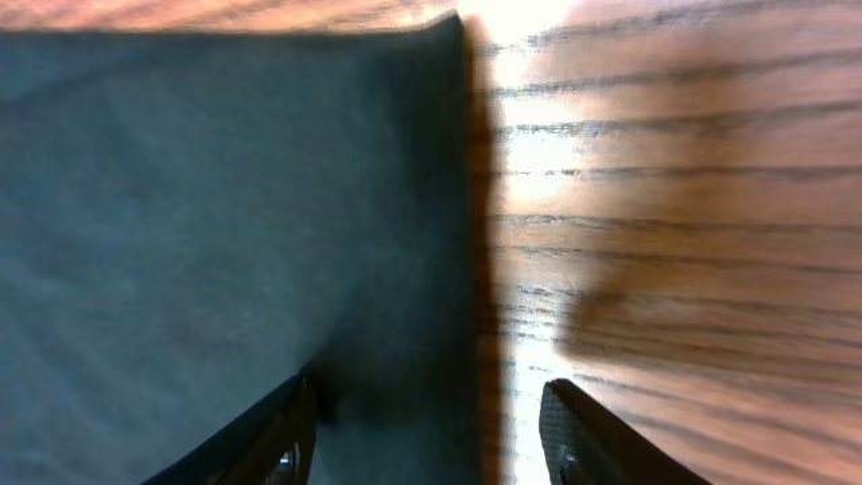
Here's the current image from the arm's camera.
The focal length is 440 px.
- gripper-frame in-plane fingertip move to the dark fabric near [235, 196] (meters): left 0.050, up 0.035
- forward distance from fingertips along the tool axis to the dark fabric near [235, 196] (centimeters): 3.5
